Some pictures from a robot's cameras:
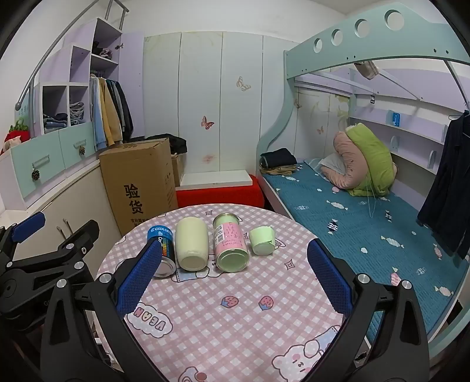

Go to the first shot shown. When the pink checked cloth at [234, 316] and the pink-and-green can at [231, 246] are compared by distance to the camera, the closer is the pink checked cloth.
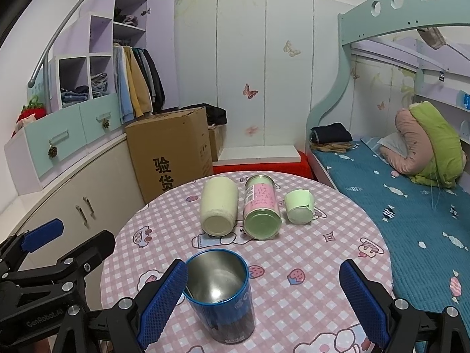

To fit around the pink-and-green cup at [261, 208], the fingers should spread 6 cm.
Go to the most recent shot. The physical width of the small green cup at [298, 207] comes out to 5 cm.
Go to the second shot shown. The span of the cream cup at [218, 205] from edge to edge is 7 cm.
